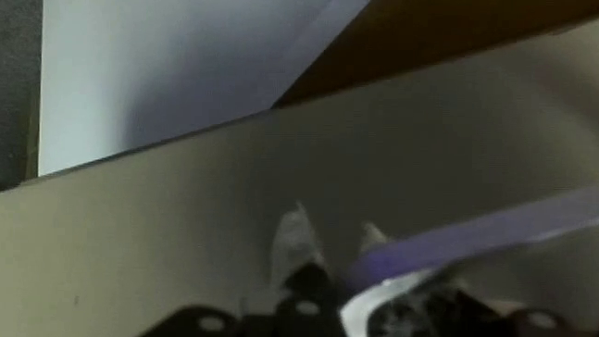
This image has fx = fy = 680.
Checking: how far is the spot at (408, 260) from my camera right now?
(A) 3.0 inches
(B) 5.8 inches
B
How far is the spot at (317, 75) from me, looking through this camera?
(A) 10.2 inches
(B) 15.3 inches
B
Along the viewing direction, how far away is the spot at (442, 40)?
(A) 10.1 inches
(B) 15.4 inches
B
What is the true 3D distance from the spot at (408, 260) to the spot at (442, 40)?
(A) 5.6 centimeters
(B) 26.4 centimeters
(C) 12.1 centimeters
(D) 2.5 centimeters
B
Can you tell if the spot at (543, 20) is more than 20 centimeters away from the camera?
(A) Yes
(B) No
A
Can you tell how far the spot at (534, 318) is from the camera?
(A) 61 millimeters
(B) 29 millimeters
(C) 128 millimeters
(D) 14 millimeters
C
